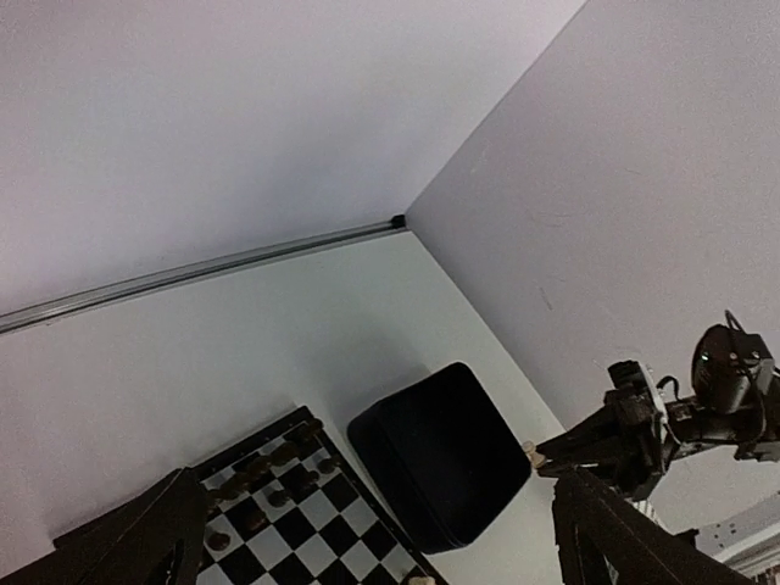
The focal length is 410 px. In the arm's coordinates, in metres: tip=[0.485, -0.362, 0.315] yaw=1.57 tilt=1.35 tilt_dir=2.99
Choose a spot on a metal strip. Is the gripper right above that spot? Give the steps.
Metal strip: pixel (128, 289)
Where the gripper would land: (179, 579)
Offset right in the picture ≈ -0.141 m
Offset up in the picture ≈ 0.268 m
Picture right, in the arm's axes = (cos(yaw), sin(yaw)) = (cos(1.57), sin(1.57)) = (0.001, 1.000)
Picture up, in the arm's axes = (-sin(yaw), cos(yaw)) = (-1.000, 0.001)
Move = offset right × picture right + offset up × picture up = -0.141 × (0.001, 1.000) + 0.268 × (-1.000, 0.001) = (-0.268, -0.141) m
Goal = tip + move = (0.485, -0.362) + (-0.268, -0.141) = (0.217, -0.503) m
Distance to move = √((-0.268)² + (-0.141)²) = 0.303 m
Lined up (within 0.02 m)? 0.303 ≥ 0.02, so no
